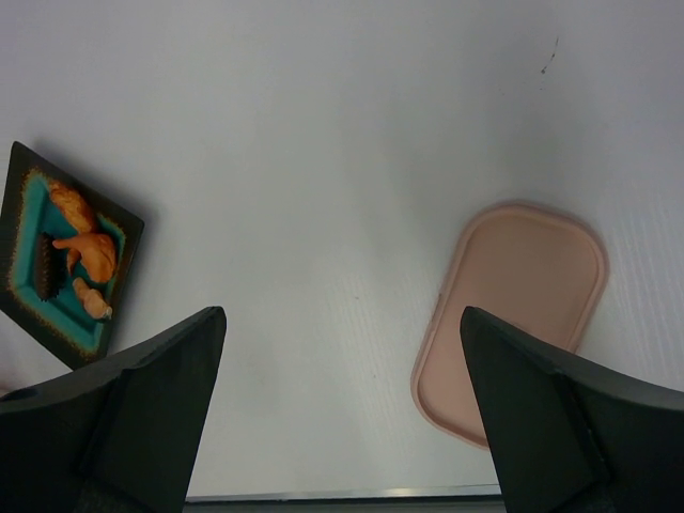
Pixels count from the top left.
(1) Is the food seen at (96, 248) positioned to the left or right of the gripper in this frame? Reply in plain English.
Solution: For alignment with the food seen at (96, 248), the direction of travel is left.
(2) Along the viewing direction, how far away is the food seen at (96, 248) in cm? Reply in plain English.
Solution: The photo places the food seen at (96, 248) at a depth of 41.6 cm.
